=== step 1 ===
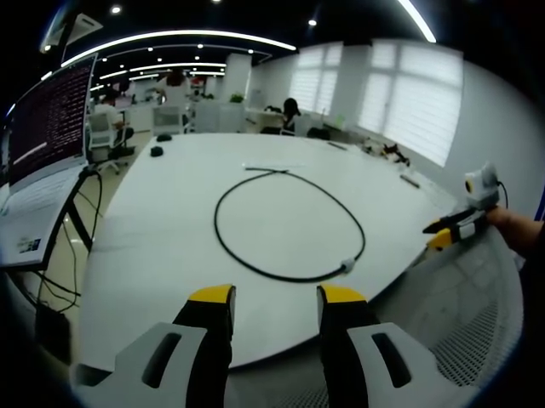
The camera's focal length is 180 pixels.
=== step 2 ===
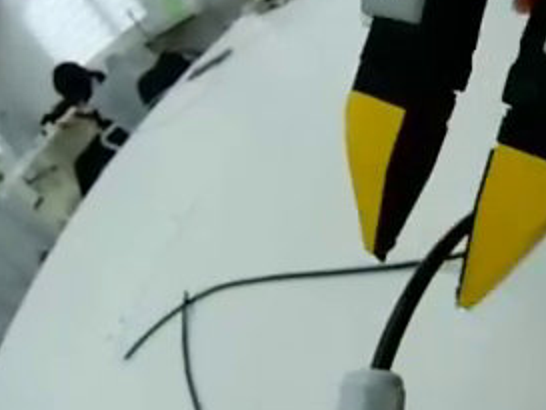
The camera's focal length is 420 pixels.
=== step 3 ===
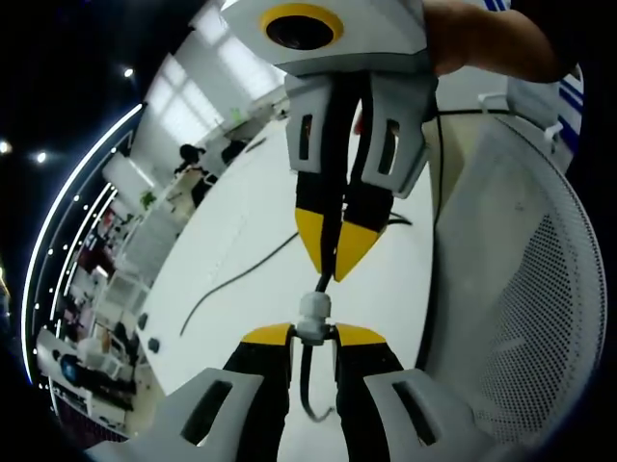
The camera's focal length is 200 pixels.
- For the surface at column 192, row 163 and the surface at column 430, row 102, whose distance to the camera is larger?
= surface at column 192, row 163
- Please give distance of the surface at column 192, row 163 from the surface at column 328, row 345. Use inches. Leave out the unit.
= 102.2
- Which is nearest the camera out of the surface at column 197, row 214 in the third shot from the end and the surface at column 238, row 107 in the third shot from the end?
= surface at column 197, row 214 in the third shot from the end
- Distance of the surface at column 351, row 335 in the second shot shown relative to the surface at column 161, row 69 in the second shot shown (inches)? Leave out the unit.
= 56.2
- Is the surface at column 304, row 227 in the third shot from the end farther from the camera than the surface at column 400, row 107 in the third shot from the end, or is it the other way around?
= surface at column 400, row 107 in the third shot from the end
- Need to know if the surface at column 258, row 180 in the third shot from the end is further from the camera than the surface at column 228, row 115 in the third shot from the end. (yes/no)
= no
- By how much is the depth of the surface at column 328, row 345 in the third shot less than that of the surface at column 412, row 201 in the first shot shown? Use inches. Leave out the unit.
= 15.2
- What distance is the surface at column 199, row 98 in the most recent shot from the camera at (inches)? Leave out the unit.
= 86.9
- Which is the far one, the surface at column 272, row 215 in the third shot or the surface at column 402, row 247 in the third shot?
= surface at column 272, row 215 in the third shot
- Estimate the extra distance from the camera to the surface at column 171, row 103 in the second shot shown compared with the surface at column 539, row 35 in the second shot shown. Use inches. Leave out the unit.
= 46.4
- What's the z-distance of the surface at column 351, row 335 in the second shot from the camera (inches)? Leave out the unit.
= 14.2
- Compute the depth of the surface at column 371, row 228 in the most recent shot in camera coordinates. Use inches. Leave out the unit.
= 3.8
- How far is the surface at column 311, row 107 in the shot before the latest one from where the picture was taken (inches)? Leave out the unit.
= 27.6
